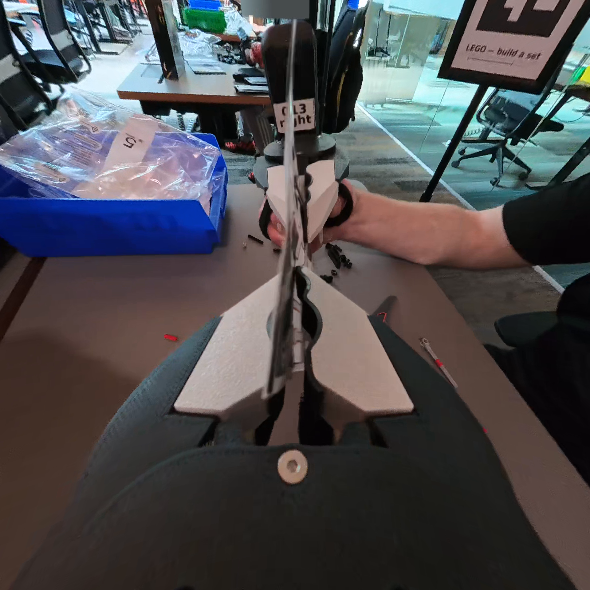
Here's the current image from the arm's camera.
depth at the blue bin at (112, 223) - 33.0 cm.
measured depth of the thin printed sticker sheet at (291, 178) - 13.0 cm.
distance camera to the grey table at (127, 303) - 32.9 cm.
